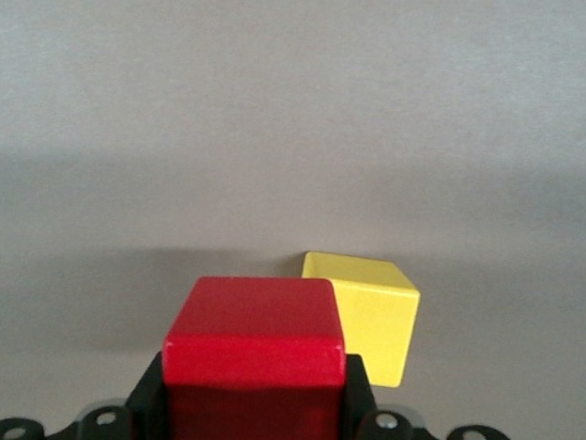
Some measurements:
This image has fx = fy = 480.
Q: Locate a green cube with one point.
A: The camera can't see the green cube from here.
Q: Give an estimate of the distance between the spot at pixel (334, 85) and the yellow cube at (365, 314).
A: 11.9 centimeters.
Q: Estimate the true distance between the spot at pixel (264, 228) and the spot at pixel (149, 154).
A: 7.3 centimeters.
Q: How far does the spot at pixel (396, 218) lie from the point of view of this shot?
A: 26.6 centimeters.
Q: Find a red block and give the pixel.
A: (249, 391)
